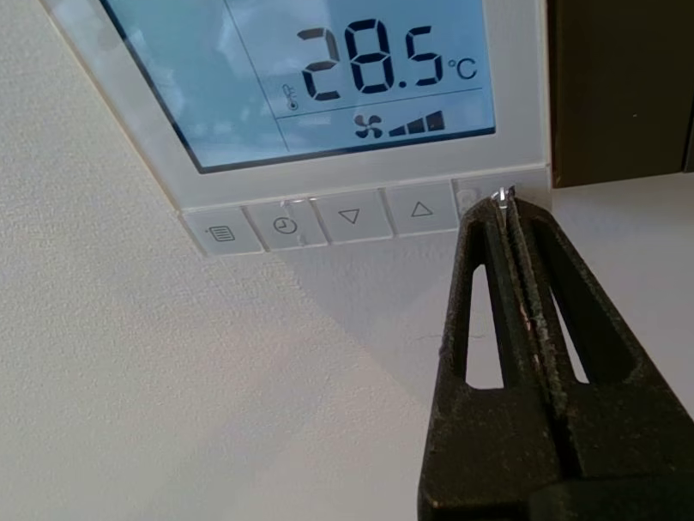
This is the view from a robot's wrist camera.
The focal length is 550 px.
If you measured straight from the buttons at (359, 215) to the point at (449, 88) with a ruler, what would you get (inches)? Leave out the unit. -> 1.5
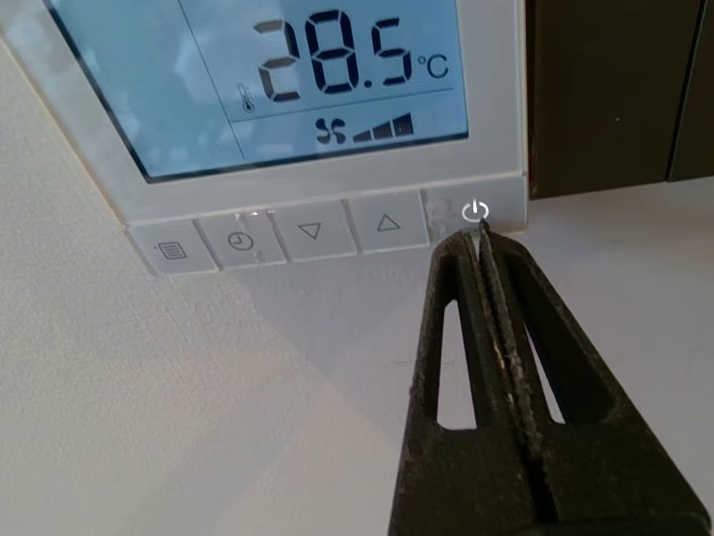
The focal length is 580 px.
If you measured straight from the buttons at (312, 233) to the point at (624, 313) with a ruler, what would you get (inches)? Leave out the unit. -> 3.5
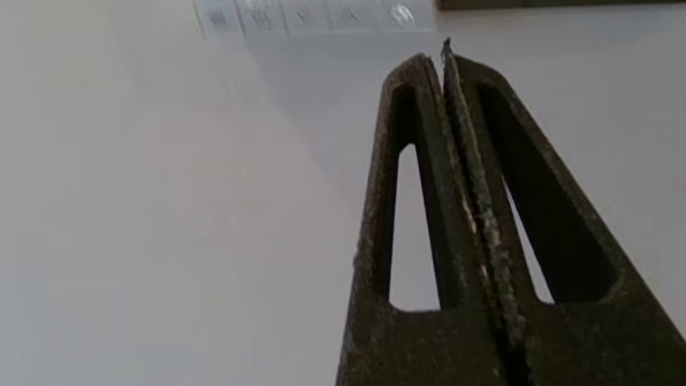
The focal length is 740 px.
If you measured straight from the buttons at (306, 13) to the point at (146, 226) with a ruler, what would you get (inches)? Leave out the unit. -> 5.7
